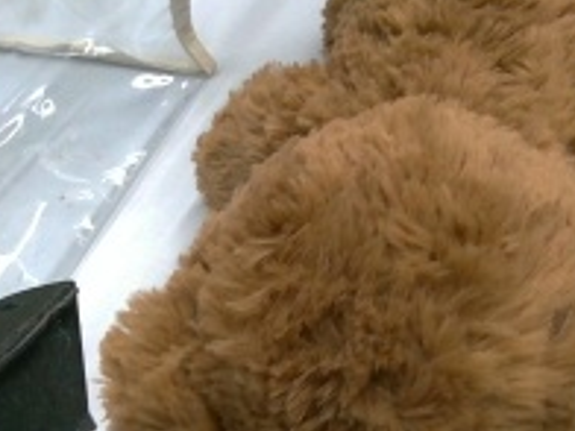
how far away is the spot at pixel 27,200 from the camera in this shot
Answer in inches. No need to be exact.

about 13 in

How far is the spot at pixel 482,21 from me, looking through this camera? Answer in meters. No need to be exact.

about 0.18 m

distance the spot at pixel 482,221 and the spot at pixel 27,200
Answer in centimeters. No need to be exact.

about 27 cm

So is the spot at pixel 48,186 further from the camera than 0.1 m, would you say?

yes

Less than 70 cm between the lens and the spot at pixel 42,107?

yes

